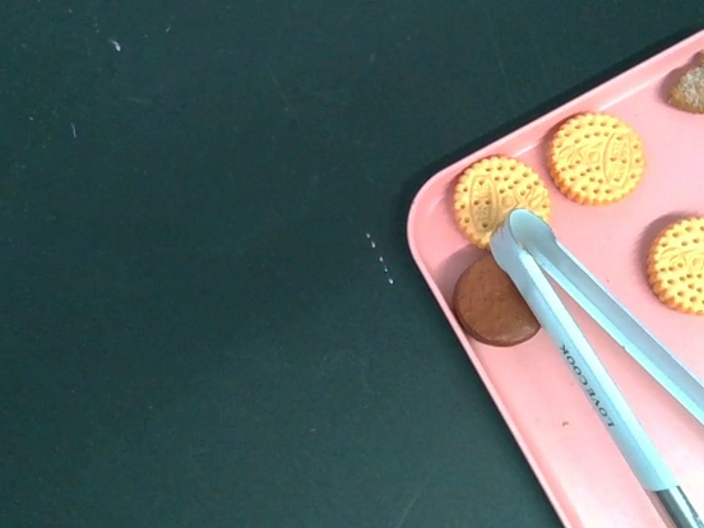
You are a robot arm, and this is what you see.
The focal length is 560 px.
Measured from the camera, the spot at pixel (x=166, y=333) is 296 millimeters away.
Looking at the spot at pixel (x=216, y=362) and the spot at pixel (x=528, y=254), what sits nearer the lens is the spot at pixel (x=528, y=254).
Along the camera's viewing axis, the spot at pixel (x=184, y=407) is 288 millimeters out.
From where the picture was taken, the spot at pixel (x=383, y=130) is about 297 millimeters away.
